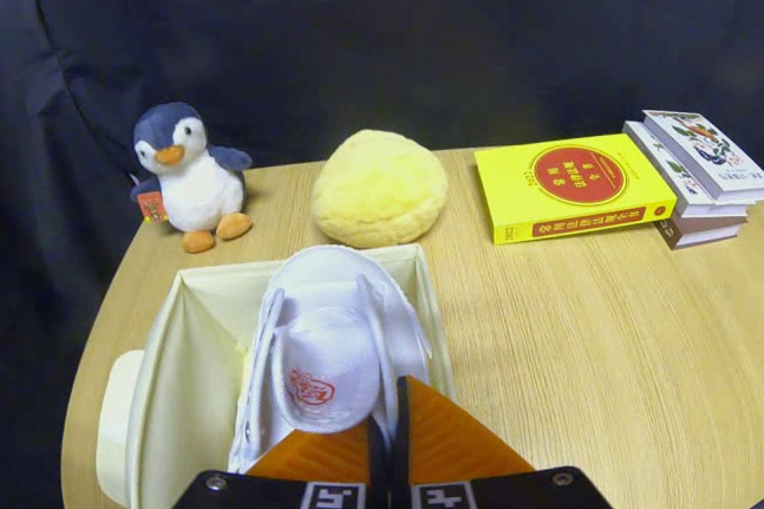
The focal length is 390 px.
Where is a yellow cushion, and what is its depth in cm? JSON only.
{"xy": [378, 187], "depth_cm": 42.3}
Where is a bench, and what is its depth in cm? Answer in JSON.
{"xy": [635, 350], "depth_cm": 33.6}
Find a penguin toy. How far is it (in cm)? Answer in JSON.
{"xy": [189, 177], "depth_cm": 47.3}
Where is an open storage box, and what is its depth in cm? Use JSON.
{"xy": [187, 361], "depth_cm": 25.9}
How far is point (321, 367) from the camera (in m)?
0.13
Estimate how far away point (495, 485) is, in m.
0.06
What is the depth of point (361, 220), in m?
0.43
